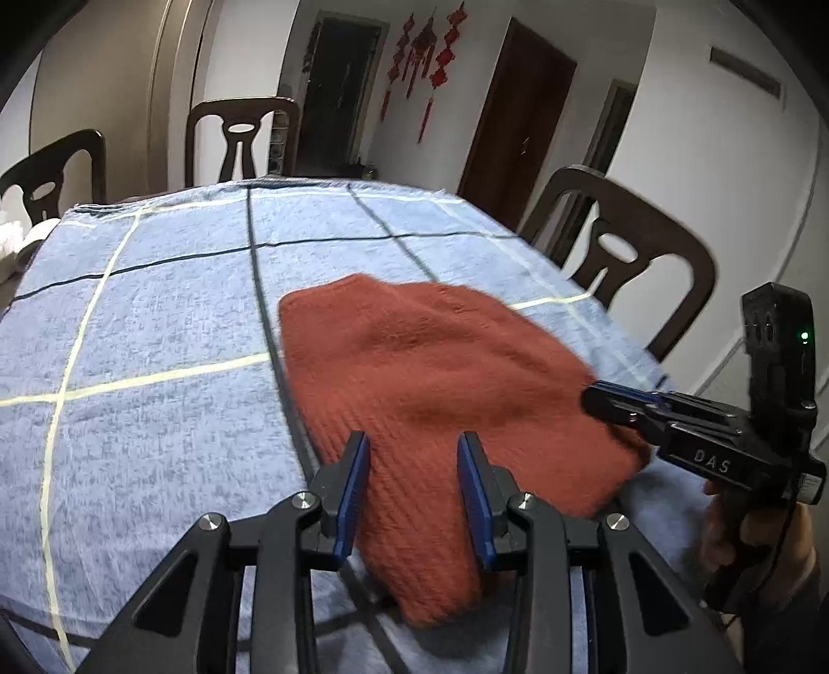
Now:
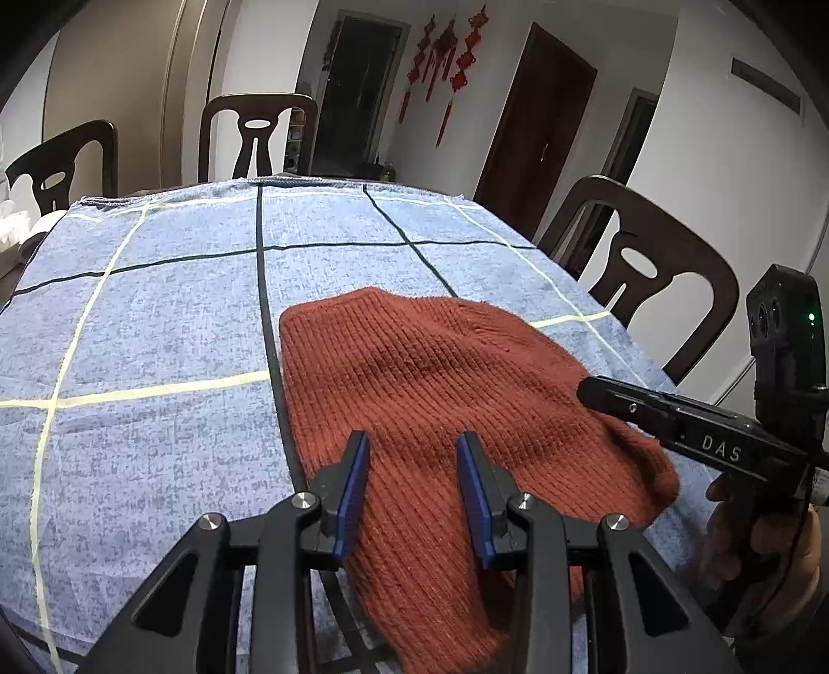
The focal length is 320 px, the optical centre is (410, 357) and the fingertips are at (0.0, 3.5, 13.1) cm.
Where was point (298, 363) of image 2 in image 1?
[296, 343]
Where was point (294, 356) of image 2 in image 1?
[292, 337]
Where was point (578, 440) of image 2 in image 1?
[556, 403]
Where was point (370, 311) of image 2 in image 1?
[359, 295]
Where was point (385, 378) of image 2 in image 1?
[375, 350]
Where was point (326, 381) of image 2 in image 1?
[323, 357]
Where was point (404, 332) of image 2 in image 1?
[390, 312]
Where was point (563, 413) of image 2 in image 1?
[540, 381]
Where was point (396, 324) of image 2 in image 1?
[383, 306]
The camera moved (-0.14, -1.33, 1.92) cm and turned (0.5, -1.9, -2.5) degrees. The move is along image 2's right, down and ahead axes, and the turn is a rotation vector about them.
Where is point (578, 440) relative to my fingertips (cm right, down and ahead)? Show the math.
Same point in image 1: (556, 403)
Lens distortion: too large to triangulate
Estimated depth ≈ 14.7 cm
Right of the camera ≈ 8.8 cm
Down from the camera ≈ 4.4 cm
From the fingertips = (right, down, depth) - fingertips = (8.8, 4.4, 14.7) - (0.0, 3.5, 13.1) = (8.8, 0.9, 1.6) cm
If I closed now, would that point be between the fingertips? no
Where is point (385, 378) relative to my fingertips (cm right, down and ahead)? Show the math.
Same point in image 1: (375, 350)
Lens distortion: small
With the camera's turn undone = (375, 350) rotated by (-0.5, 1.9, 2.5) degrees = (386, 352)
Parallax in y = 352 - 378 = -26 px
Pixels from centre = 352 - 357 = -5 px
Depth = (focal length · move down - pixels from centre · move ahead) / parallax = (320 · (-1.33) - (-5) · 1.92) / (-26) = (-425.6 - (-9.6)) / (-26) = -416 / (-26) = 16.0 cm
Right of the camera = (x - centre x) · depth / focal length = (385 - 410) · 16.0 / 320 = -1.2 cm
Down from the camera = (y - centre y) · depth / focal length = (378 - 357) · 16.0 / 320 = 1.1 cm
From the fingertips = (right, down, depth) - fingertips = (-1.2, 1.1, 16.0) - (0.0, 3.5, 13.1) = (-1.2, -2.4, 2.9) cm
If I closed now, would that point be between the fingertips? no
